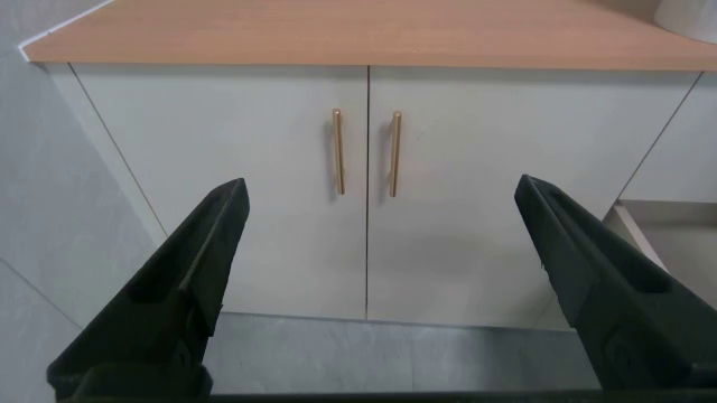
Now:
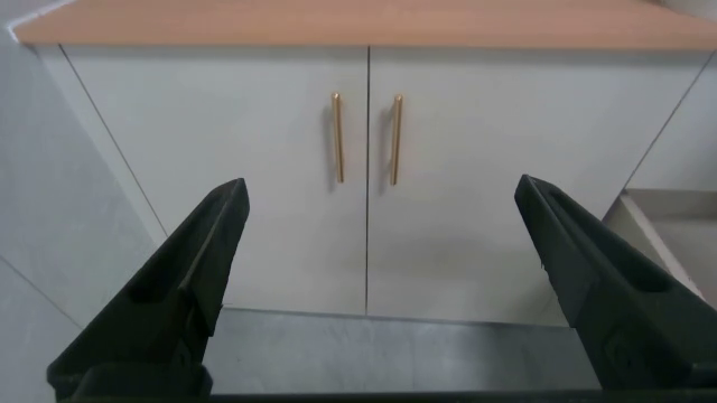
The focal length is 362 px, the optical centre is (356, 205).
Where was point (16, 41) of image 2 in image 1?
[27, 61]
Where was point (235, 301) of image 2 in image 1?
[235, 305]
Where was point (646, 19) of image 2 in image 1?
[639, 37]
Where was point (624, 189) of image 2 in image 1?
[618, 200]
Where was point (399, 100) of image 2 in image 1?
[398, 116]
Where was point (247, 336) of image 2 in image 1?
[249, 339]
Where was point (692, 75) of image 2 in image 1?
[683, 93]
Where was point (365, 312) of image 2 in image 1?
[365, 316]
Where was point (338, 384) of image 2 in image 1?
[339, 386]
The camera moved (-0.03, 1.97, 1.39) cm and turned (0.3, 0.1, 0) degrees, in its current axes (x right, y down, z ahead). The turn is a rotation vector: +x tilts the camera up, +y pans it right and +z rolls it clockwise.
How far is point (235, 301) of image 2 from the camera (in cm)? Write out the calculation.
In image 1: (235, 305)
Lens distortion: small
Without the rotation = (235, 305) rotated by (-0.3, -0.1, 0) degrees = (234, 307)
Shift in y = 307 - 301 = 6 px, too small to triangulate
Depth ≈ 85.0 cm
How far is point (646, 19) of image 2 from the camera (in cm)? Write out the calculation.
In image 1: (639, 37)
Lens distortion: too large to triangulate
Depth ≈ 45.7 cm
